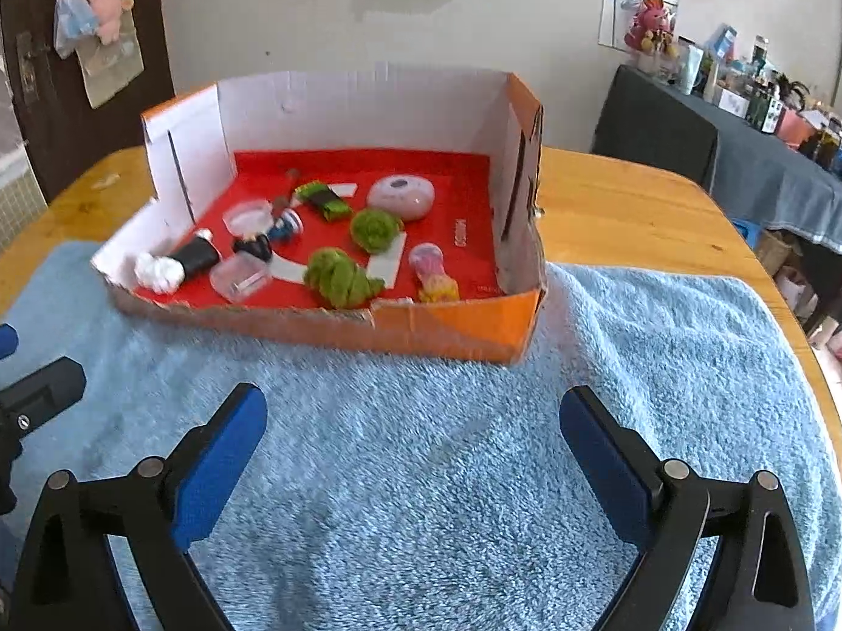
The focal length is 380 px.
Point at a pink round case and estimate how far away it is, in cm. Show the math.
Location: (400, 195)
Edge pixels: (374, 183), (431, 207)
Apparent size = sqrt((431 - 374)^2 + (207 - 183)^2) = 62 px
Real size: about 4.8 cm
Depth = focal length * real size / apparent size = 380 * 4.8 / 62 = 29.4 cm
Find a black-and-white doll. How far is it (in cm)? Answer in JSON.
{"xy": [177, 264], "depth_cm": 21.3}
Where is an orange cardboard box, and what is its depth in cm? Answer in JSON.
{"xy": [451, 325], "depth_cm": 17.3}
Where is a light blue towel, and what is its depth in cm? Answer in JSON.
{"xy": [426, 480], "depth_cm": 14.5}
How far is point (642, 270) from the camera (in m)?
0.241
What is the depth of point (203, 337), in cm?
19.9
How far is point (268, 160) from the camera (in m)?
0.336
